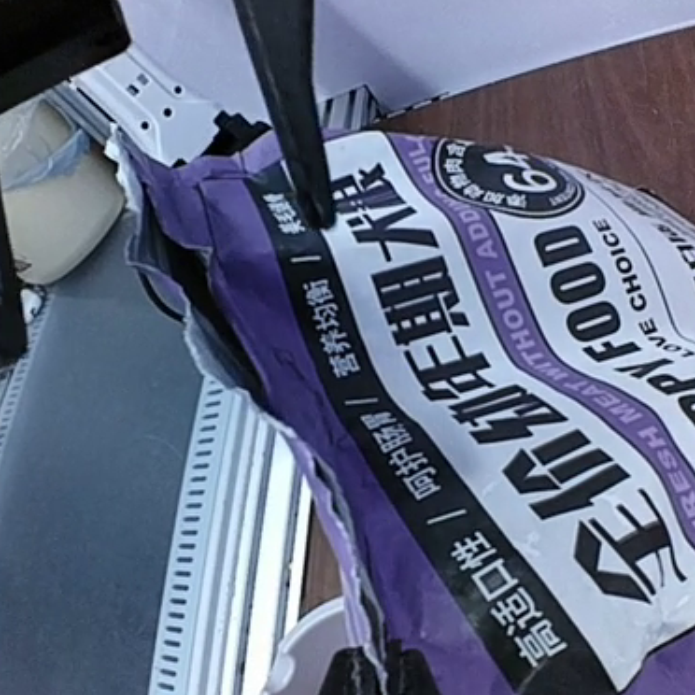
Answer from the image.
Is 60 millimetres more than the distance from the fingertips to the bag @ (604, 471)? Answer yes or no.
No.
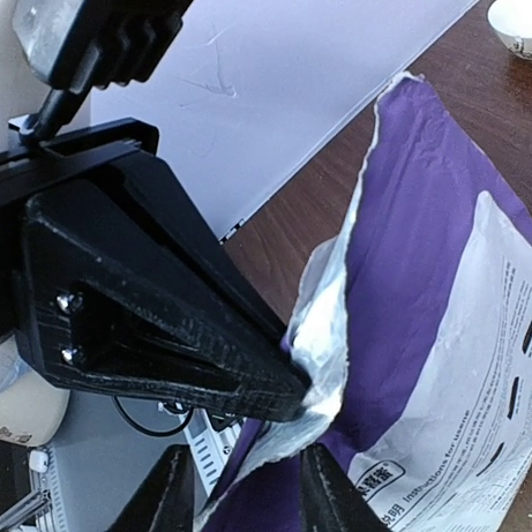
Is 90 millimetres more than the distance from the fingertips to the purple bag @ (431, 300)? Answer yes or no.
Yes.
